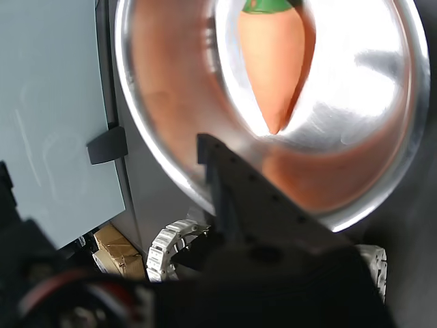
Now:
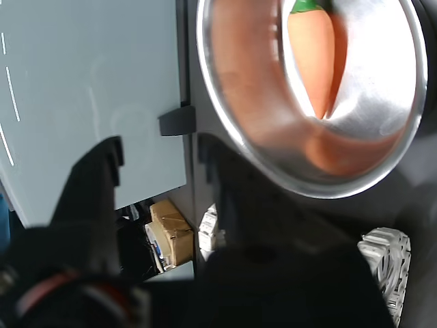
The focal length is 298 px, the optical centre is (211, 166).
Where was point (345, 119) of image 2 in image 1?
[299, 131]
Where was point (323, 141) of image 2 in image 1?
[276, 158]
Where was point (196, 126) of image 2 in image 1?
[128, 149]
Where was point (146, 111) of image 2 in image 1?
[73, 139]
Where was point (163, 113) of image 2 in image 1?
[91, 139]
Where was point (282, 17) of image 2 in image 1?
[214, 18]
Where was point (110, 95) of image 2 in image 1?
[34, 127]
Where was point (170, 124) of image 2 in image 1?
[99, 150]
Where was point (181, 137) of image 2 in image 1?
[113, 162]
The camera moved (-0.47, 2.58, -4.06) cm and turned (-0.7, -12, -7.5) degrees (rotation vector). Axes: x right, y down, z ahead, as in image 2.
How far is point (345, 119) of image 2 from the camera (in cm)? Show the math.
In image 1: (299, 131)
Lens distortion: too large to triangulate
Depth ≈ 26.2 cm
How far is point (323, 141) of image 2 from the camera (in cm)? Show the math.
In image 1: (276, 158)
Lens distortion: too large to triangulate
Depth ≈ 27.5 cm
